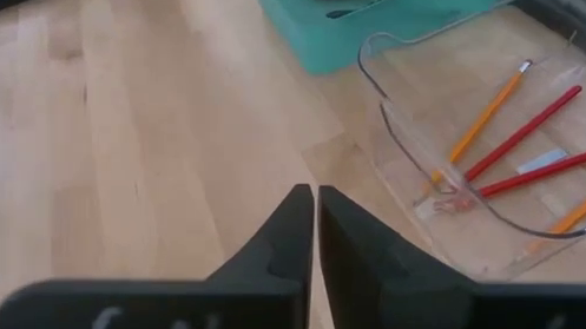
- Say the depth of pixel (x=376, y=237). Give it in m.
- About 0.076 m from the camera.
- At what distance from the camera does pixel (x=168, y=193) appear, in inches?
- 13.2 in or so.
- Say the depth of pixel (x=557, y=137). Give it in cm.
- That's 31.5 cm.
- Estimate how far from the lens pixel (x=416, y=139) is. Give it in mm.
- Maybe 332 mm.
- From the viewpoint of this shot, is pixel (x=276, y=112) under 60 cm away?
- Yep.
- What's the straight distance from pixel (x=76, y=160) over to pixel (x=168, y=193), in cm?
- Just about 11.4 cm.
